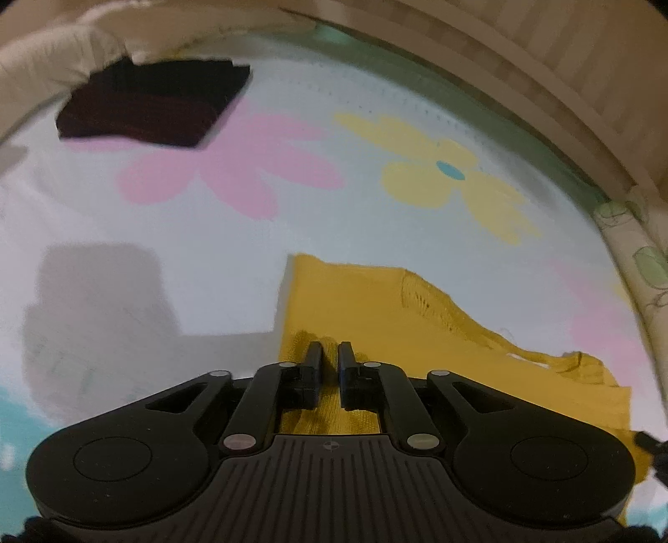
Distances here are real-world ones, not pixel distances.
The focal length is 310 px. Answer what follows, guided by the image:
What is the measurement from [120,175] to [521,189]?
57.6 centimetres

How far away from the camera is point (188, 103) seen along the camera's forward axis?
0.27 meters

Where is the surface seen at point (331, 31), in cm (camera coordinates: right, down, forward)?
(-0.3, -71.1, 67.6)

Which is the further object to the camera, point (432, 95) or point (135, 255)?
point (432, 95)

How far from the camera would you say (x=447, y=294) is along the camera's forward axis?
0.24m

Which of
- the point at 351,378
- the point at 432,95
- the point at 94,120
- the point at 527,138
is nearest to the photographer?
the point at 351,378

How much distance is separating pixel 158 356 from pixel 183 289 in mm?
45

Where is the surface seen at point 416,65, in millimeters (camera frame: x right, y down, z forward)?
(237, -606, 699)

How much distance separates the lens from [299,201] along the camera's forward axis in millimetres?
246

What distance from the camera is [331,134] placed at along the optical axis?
0.33 m

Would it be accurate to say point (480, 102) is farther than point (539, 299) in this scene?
Yes

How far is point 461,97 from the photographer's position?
67.9 centimetres

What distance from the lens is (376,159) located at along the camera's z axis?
331 mm

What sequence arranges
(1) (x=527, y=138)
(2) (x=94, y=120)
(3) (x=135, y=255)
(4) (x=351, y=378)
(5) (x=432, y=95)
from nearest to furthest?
(4) (x=351, y=378) → (3) (x=135, y=255) → (2) (x=94, y=120) → (5) (x=432, y=95) → (1) (x=527, y=138)

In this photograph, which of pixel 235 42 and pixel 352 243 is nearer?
pixel 352 243

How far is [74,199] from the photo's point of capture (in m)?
0.17

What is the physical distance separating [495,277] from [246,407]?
0.910 ft

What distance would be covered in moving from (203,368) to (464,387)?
0.12m

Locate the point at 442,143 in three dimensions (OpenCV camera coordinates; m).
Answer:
(0.175, -0.217, 0.436)

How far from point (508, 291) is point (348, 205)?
0.584ft

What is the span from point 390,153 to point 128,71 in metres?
0.37

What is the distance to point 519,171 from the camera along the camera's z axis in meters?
0.52

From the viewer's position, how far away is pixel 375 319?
194 millimetres
